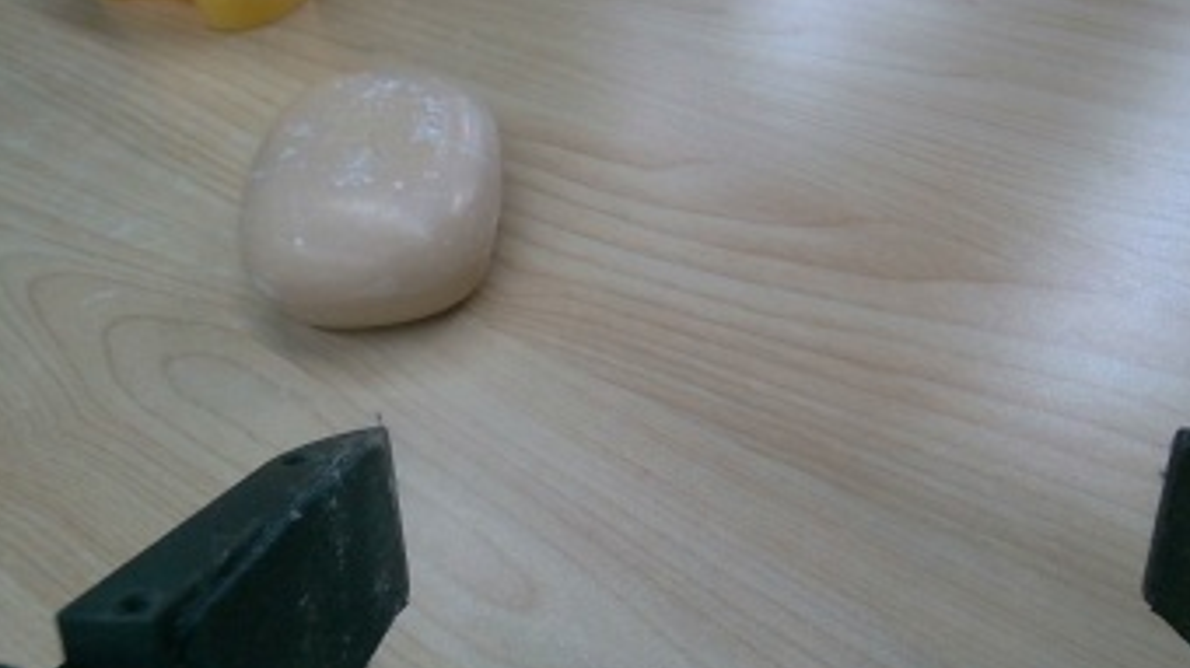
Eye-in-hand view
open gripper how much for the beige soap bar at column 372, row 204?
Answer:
52 millimetres
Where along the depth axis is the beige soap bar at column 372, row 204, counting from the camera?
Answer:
158 millimetres
